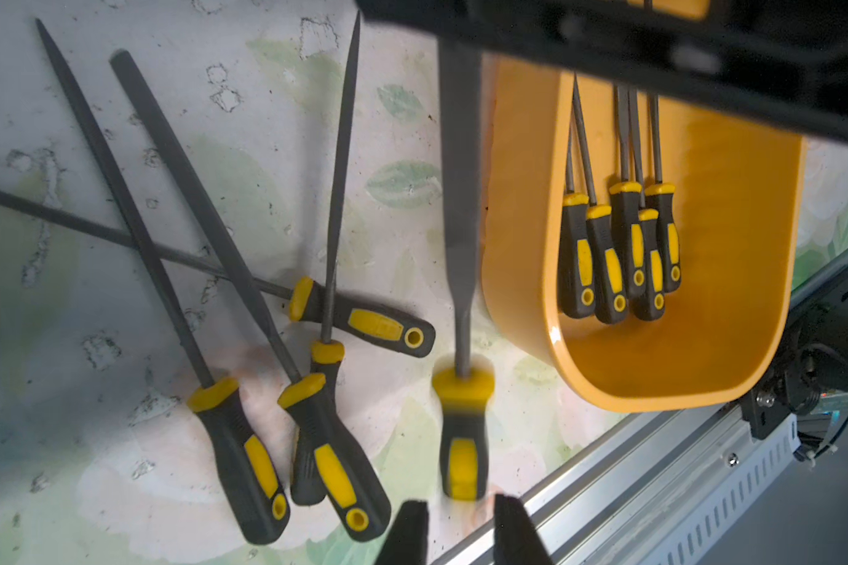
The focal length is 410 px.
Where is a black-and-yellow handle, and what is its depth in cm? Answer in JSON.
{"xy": [249, 481], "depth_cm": 14.5}
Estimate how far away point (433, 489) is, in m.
0.20
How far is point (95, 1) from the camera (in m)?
0.13
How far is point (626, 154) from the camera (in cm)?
23.5
